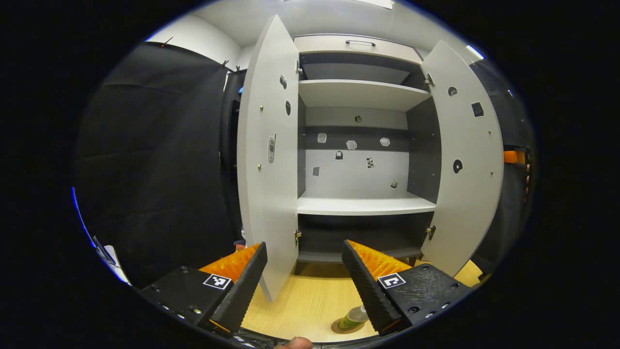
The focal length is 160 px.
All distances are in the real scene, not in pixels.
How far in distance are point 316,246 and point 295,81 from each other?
627 mm

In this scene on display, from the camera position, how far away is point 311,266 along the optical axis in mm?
558

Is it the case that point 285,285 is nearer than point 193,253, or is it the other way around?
point 285,285

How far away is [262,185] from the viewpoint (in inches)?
8.33

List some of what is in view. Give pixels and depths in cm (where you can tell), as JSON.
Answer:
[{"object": "coaster", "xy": [336, 328]}, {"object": "counter", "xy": [310, 303]}, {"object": "cabinet", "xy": [361, 160], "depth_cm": 66.7}]

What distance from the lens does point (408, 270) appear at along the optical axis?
0.217 feet

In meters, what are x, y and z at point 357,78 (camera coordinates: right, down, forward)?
(0.239, -0.545, 0.582)

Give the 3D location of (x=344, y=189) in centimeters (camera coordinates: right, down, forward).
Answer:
(16.8, 6.6, 70.6)

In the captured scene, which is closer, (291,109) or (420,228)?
(291,109)

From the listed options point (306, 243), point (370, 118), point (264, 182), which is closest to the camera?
point (264, 182)

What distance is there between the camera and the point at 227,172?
0.925 metres

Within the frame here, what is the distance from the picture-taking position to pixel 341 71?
0.536 m

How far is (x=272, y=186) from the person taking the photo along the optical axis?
0.248 meters

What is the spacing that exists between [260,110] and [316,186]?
57.0 cm

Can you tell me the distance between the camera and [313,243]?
546 millimetres

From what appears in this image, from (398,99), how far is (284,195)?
22.91 inches

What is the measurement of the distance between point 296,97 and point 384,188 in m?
0.588

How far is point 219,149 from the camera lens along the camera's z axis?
0.892 m
